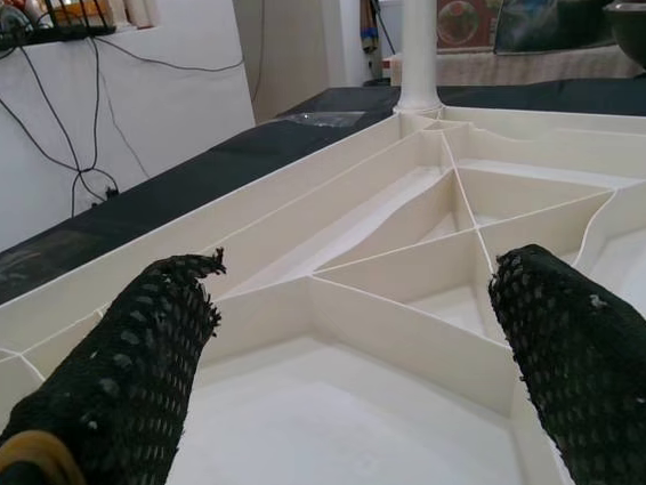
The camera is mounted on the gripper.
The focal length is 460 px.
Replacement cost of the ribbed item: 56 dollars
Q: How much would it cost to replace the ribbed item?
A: 56 dollars
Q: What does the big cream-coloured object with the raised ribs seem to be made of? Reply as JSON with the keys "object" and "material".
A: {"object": "cream-coloured ribbed object", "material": "plastic"}
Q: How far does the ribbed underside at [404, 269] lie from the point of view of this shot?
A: Depth: 22.1 centimetres.
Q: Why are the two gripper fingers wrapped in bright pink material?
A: The material on the gripper fingers is actually black with a pale speckled pattern, not bright pink.
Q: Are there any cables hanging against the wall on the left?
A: Yes, several dark cables hang against the white wall on the left.
